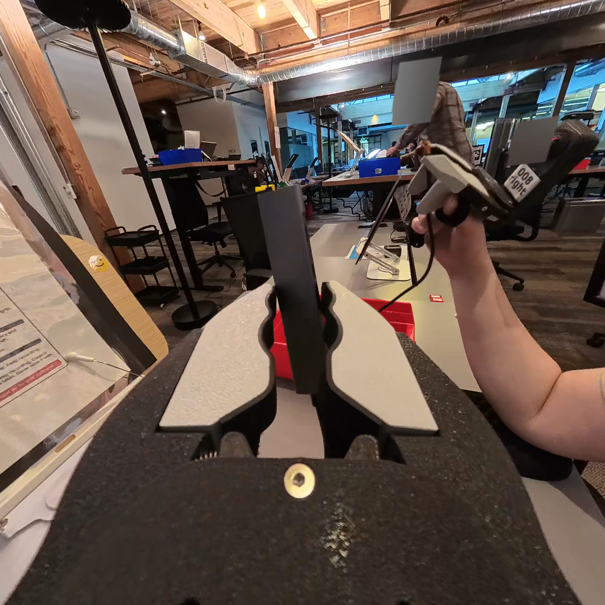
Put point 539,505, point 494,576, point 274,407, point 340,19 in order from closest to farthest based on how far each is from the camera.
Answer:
1. point 494,576
2. point 274,407
3. point 539,505
4. point 340,19

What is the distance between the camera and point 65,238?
33.7 cm

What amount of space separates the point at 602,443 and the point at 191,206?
3.164 metres

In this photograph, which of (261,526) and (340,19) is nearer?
(261,526)

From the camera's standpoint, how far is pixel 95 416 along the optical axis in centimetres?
31.1

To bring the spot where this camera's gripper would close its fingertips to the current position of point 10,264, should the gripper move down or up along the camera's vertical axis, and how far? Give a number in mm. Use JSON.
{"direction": "up", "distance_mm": 34}

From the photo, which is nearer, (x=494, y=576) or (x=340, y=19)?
(x=494, y=576)

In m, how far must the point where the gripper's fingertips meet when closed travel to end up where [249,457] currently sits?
0.100

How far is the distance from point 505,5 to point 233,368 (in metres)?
6.667

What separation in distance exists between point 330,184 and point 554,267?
2.338 metres

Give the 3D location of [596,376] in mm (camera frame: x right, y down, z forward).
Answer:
(358, 90, 309)

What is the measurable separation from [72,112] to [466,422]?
19.128 ft

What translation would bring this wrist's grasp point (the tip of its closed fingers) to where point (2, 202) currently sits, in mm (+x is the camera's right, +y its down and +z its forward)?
(-333, -103, 138)

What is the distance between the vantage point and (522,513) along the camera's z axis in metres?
0.049

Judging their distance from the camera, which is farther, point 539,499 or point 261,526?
point 539,499

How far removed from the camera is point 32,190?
9.728ft

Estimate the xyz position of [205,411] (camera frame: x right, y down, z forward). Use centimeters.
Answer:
(-2.5, 2.8, 6.5)

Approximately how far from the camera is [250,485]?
48mm

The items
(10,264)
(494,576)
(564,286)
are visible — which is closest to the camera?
(494,576)

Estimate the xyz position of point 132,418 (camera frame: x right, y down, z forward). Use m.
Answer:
(-0.043, 0.029, 0.064)

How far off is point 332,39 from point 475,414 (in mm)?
6753

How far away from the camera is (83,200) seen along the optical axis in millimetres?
2359

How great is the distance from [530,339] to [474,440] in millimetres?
410

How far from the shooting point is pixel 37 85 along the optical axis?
1969 millimetres

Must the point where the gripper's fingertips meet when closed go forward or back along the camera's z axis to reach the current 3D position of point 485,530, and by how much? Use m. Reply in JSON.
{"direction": "back", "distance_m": 0.101}

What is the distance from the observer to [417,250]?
127.1 cm

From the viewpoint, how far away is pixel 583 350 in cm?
149.2
